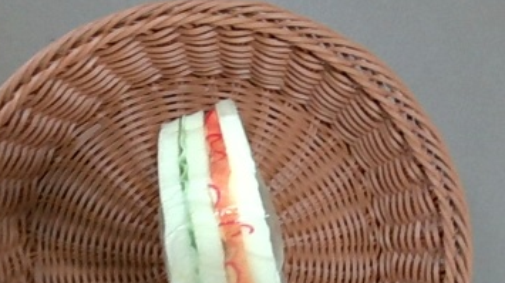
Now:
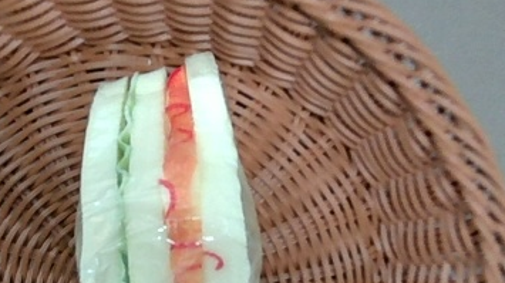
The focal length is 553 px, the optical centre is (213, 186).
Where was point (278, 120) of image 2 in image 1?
[298, 126]
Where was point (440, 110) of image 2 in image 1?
[408, 117]
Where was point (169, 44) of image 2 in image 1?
[221, 76]
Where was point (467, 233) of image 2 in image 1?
[430, 199]
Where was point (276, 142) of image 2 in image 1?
[297, 142]
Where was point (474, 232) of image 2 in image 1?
[434, 198]
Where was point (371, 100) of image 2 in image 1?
[362, 111]
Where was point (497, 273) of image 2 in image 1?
[451, 225]
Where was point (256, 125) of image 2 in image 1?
[283, 131]
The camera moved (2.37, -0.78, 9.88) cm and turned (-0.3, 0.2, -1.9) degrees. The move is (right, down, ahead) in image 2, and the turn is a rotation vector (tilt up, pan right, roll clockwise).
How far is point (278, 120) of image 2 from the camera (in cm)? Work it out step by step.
Match in image 1: (298, 126)
Lens distortion: small
Without the rotation = (298, 126) rotated by (0.3, -0.2, 1.9) degrees = (298, 126)
Parallax in x = 298 - 278 = 20 px
Pixels from centre = 298 - 213 = 85 px
Depth = (focal length * move right - pixels from centre * move ahead) / parallax = (553 * 2.37 - 85 * 9.88) / 20 = (1310.61 - 839.8) / 20 = 470.81 / 20 = 23.5 cm
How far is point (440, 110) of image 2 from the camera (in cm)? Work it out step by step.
Match in image 1: (408, 117)
Lens distortion: small
Without the rotation = (408, 117) rotated by (0.3, -0.2, 1.9) degrees = (408, 121)
Parallax in x = 408 - 440 = -32 px
Pixels from centre = 408 - 213 = 195 px
Depth = (focal length * move right - pixels from centre * move ahead) / parallax = (553 * 2.37 - 195 * 9.88) / (-32) = (1310.61 - 1926.6) / (-32) = -615.99 / (-32) = 19.2 cm
